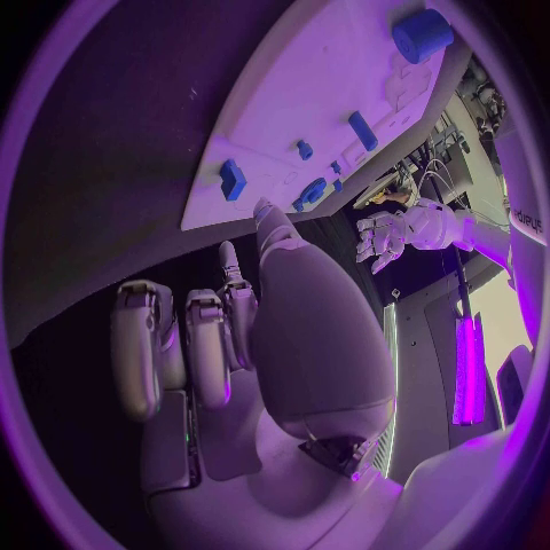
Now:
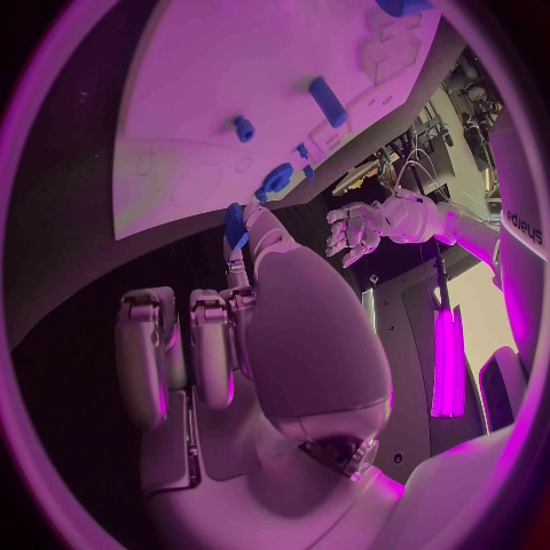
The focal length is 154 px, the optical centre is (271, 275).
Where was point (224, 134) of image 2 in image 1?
[289, 153]
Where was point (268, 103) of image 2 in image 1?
[320, 131]
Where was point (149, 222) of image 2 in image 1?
[210, 220]
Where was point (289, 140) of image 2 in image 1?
[327, 158]
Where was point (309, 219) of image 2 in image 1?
[331, 230]
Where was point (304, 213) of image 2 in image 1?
[326, 227]
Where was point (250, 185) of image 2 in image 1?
[292, 195]
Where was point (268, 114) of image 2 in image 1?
[318, 138]
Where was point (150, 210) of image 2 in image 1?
[215, 208]
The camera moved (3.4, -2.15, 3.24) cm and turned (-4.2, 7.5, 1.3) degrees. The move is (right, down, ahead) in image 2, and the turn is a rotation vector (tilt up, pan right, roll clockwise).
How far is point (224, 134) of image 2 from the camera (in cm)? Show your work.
Same point in image 1: (289, 153)
Lens distortion: too large to triangulate
Depth by eye ≈ 10.0 cm
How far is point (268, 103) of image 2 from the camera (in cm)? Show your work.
Same point in image 1: (320, 131)
Lens distortion: too large to triangulate
Depth by eye ≈ 9.4 cm
